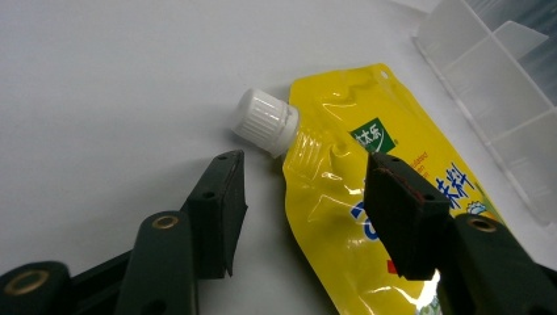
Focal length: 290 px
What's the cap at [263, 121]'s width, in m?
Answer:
Roughly 0.027 metres.
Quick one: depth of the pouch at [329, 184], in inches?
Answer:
I'd say 4.1 inches.
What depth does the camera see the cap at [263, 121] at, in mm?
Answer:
Close to 116 millimetres.
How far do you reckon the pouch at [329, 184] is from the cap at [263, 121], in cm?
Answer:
roughly 3.7 centimetres
